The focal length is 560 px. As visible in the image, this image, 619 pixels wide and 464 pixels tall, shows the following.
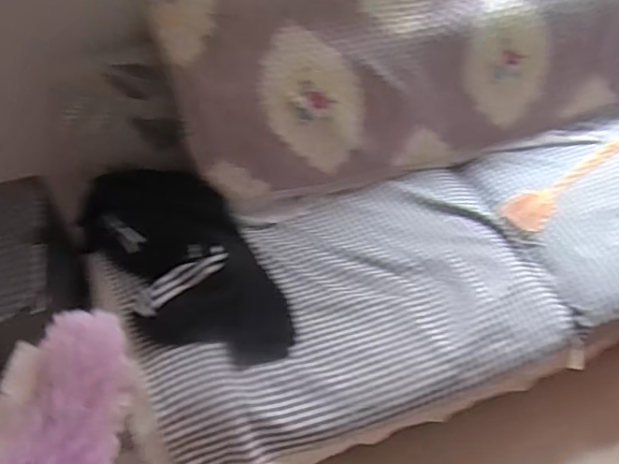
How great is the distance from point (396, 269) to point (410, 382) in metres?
0.299

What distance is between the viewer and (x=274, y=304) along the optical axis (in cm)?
129.9

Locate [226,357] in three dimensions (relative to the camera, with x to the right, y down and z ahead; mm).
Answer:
(-181, 276, 1225)

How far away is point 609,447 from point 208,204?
122.3 centimetres

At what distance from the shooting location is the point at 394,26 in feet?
5.040

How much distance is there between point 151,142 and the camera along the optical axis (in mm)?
1512

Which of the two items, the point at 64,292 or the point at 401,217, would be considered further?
the point at 401,217

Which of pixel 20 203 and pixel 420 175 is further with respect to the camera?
pixel 420 175

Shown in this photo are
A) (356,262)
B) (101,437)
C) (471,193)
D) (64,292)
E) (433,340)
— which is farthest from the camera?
(471,193)

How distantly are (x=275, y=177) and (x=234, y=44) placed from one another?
1.187 feet

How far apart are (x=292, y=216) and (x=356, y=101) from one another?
36.7 centimetres

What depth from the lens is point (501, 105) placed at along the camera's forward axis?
1671 mm

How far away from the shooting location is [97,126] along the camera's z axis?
1.493 metres

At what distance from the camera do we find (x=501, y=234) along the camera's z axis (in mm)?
1543

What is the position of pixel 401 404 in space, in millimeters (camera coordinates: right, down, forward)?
(202, 379, 1228)

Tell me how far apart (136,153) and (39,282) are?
52.0 cm

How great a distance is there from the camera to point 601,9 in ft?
5.484

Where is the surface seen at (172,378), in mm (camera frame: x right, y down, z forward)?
(-284, 303, 1157)

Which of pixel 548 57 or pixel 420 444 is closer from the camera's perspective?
pixel 420 444

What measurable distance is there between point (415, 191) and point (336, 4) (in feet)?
1.832

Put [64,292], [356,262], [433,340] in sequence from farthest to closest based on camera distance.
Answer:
[356,262]
[433,340]
[64,292]

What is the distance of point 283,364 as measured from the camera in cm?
123.7

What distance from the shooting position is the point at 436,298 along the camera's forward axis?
1363 millimetres
